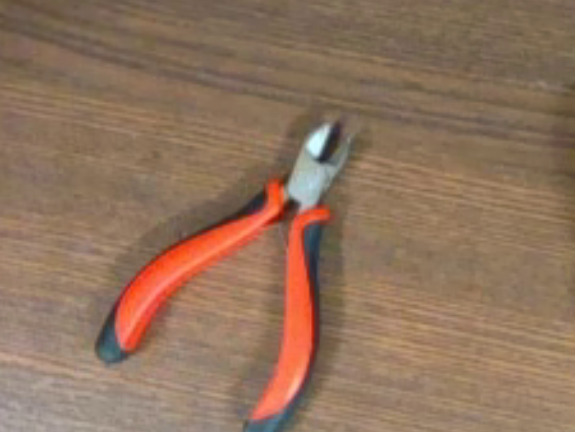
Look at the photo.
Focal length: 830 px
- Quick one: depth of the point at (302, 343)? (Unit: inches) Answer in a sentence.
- The point at (302, 343) appears at a camera distance of 11.0in.
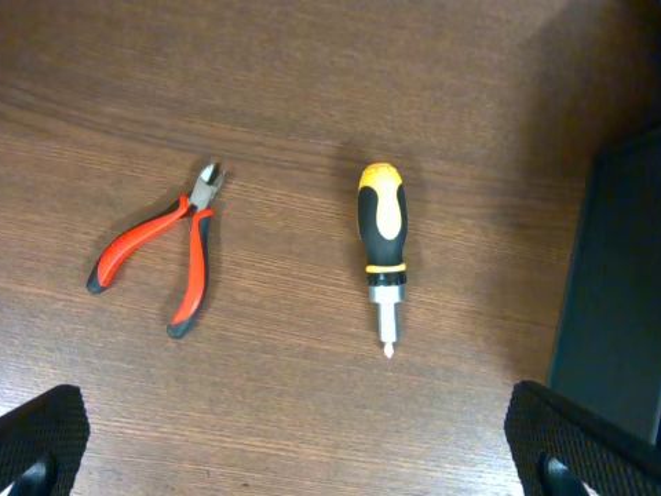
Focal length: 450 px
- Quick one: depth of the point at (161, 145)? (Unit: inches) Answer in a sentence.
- The point at (161, 145) appears at a camera distance of 11.2in.
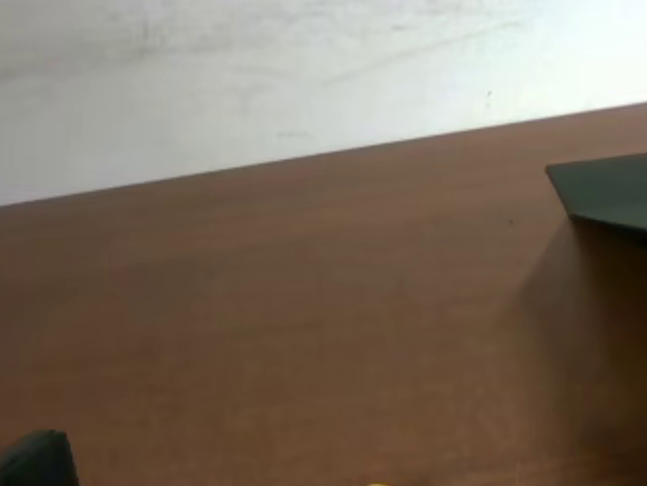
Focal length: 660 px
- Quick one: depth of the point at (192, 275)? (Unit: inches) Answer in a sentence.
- The point at (192, 275) appears at a camera distance of 19.2in.
